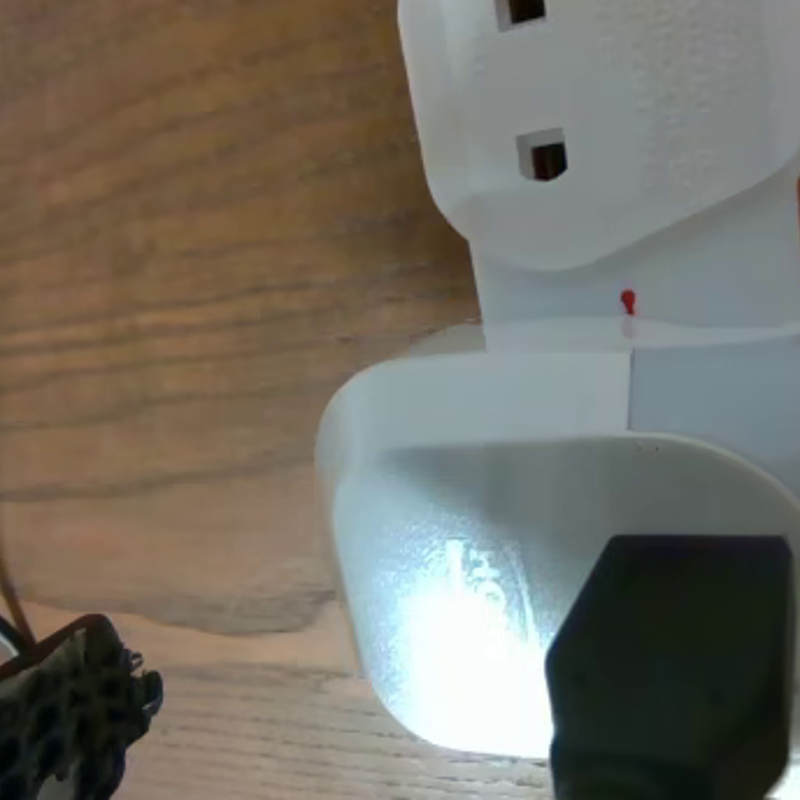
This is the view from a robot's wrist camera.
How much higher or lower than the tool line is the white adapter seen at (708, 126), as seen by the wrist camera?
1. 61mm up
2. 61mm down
1
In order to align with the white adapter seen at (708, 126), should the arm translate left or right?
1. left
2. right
2
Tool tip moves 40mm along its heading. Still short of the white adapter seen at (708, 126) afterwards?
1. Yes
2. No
2
